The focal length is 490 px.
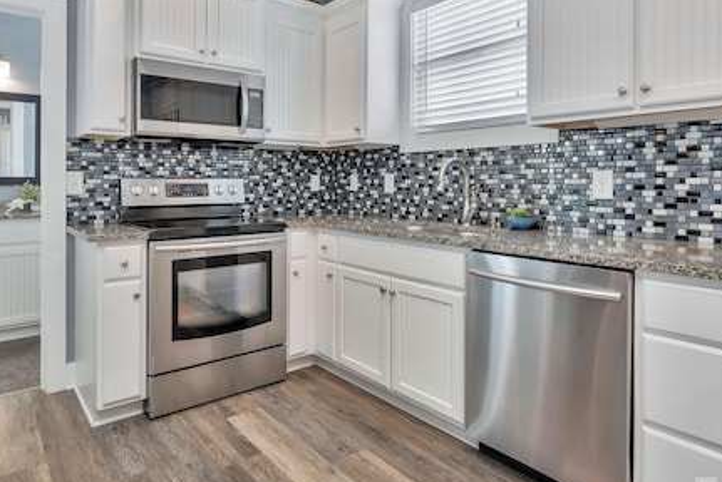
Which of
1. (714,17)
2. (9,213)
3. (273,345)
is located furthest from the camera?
(9,213)

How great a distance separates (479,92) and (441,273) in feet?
3.85

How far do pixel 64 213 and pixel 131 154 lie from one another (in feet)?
1.61

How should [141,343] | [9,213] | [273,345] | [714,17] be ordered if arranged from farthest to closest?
[9,213]
[273,345]
[141,343]
[714,17]

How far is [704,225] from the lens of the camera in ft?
6.51

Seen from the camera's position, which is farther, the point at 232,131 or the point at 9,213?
the point at 9,213

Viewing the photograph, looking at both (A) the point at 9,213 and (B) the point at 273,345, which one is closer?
(B) the point at 273,345

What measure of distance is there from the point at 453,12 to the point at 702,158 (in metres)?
1.54

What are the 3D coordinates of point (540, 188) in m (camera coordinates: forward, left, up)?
(2.46, -0.88, 0.27)

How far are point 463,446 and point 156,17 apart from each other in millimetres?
2575

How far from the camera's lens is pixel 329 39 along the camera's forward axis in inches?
128

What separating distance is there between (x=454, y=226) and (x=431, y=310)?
2.02 feet

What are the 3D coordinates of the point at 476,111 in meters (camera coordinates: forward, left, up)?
(2.77, -0.65, 0.74)

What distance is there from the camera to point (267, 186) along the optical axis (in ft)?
11.1

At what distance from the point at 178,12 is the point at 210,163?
92 cm

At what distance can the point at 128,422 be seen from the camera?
2309 millimetres

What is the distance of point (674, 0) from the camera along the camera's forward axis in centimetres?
174

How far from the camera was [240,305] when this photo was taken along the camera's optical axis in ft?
8.58

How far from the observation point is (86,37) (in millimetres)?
2409

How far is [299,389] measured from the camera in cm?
273

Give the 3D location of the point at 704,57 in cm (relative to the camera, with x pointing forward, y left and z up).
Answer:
(170, -116, 63)

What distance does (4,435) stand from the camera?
2.15 metres

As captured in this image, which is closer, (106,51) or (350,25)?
(106,51)
